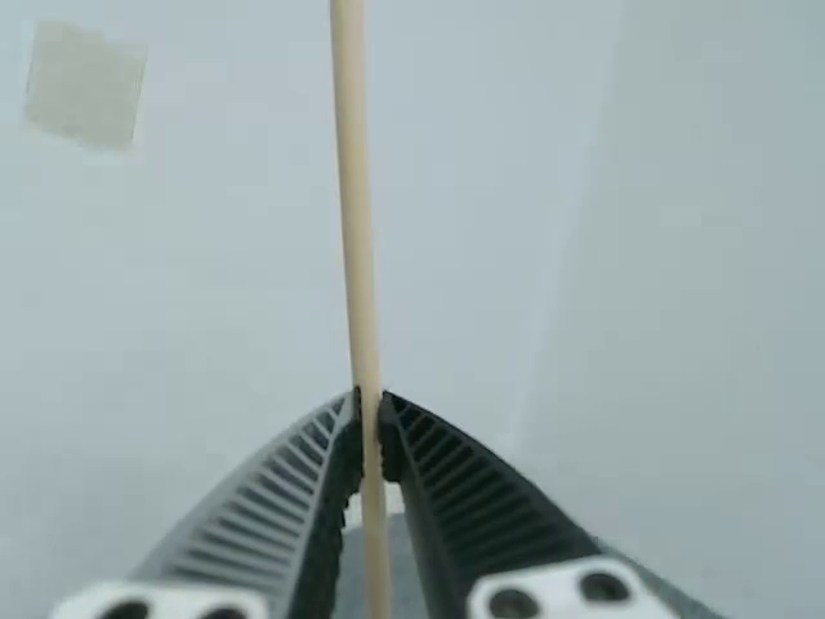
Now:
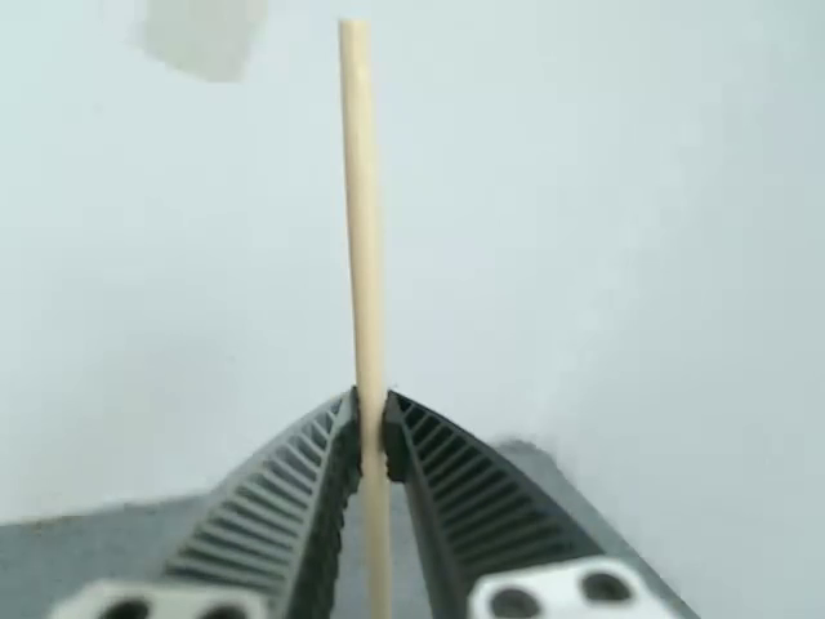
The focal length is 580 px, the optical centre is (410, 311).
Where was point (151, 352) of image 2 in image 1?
[87, 441]
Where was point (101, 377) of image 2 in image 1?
[37, 476]
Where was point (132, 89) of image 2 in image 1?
[30, 172]
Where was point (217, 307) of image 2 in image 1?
[150, 382]
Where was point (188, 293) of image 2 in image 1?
[118, 371]
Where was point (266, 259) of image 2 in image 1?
[192, 325]
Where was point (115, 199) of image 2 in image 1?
[27, 282]
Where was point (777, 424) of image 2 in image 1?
[721, 392]
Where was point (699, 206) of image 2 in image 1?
[594, 214]
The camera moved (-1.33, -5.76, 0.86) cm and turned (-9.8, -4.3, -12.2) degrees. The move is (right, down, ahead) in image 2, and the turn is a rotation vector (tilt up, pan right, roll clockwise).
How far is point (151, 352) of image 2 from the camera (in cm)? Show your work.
In image 1: (87, 441)
Lens distortion: small
With the camera's turn undone = (87, 441) rotated by (9.8, 4.3, 12.2) degrees = (137, 275)
Shift in y = 275 - 352 = -77 px
Pixels from centre = 275 - 311 = -36 px
Depth = (focal length · move down - pixels from centre · move ahead) / shift = (580 · (-5.76) - (-36) · 0.86) / (-77) = (-3340.8 - (-30.96)) / (-77) = -3309.84 / (-77) = 43.0 cm
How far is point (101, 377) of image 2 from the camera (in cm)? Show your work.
In image 1: (37, 476)
Lens distortion: small
With the camera's turn undone = (37, 476) rotated by (9.8, 4.3, 12.2) degrees = (88, 297)
Shift in y = 297 - 377 = -80 px
Pixels from centre = 297 - 311 = -14 px
Depth = (focal length · move down - pixels from centre · move ahead) / shift = (580 · (-5.76) - (-14) · 0.86) / (-80) = (-3340.8 - (-12.04)) / (-80) = -3328.76 / (-80) = 41.6 cm
